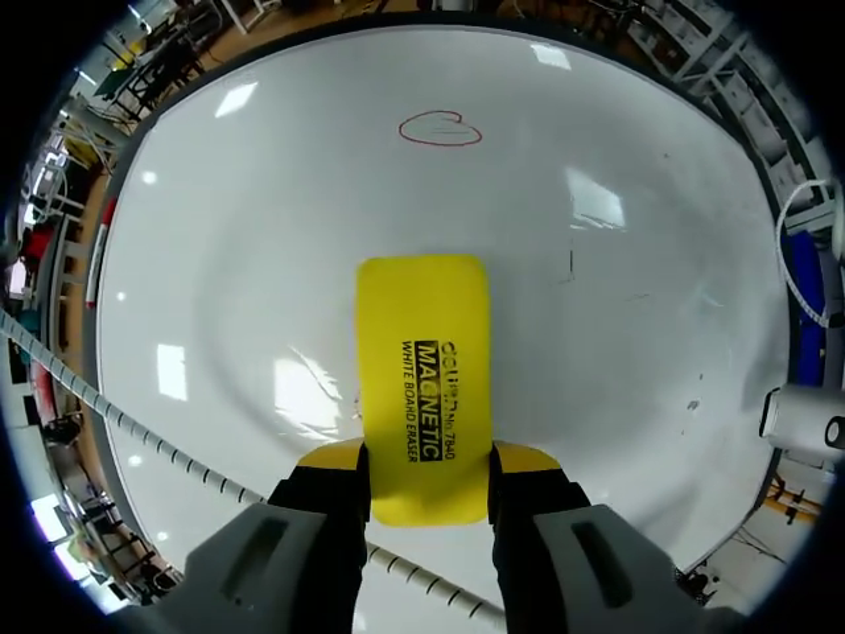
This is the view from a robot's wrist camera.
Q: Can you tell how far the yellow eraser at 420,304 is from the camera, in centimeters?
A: Around 9.2 centimeters
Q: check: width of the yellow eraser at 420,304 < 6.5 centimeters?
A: Yes
